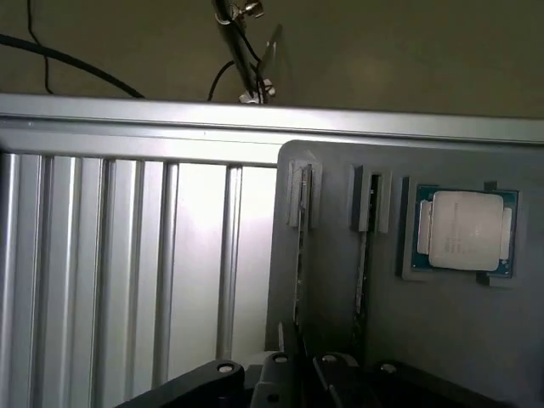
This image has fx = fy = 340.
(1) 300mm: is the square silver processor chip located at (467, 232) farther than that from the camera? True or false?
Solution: false
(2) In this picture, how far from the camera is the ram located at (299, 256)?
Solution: Roughly 189mm.
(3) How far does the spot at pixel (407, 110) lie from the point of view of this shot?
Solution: 1046mm from the camera.
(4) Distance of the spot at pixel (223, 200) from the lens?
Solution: Its depth is about 208mm.
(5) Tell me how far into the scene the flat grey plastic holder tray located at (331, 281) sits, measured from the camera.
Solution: Roughly 195mm.
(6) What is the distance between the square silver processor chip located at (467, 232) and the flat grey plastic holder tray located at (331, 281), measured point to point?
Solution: About 78mm, straight-line.
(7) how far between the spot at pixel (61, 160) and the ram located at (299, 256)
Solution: ~162mm
